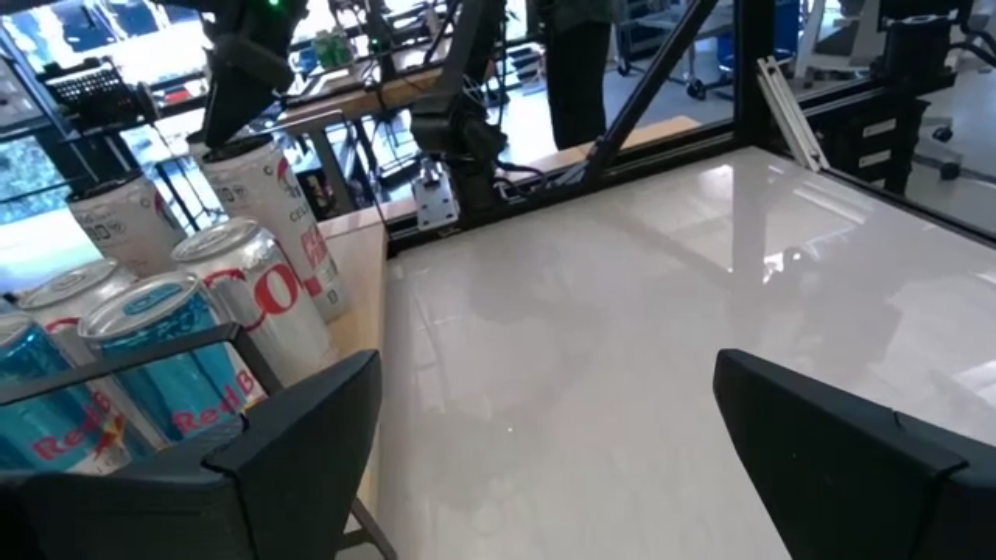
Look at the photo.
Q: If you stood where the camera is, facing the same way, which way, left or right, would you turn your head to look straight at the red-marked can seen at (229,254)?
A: left
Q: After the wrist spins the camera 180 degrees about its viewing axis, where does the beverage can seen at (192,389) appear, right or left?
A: right
